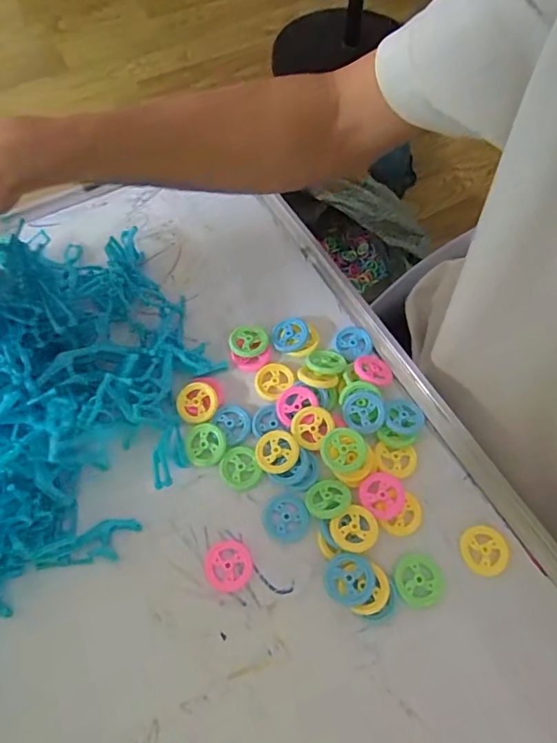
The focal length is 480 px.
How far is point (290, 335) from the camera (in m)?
0.371
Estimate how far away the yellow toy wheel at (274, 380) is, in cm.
35.9
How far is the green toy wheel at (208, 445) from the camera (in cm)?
33.5
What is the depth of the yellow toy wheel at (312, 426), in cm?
33.4
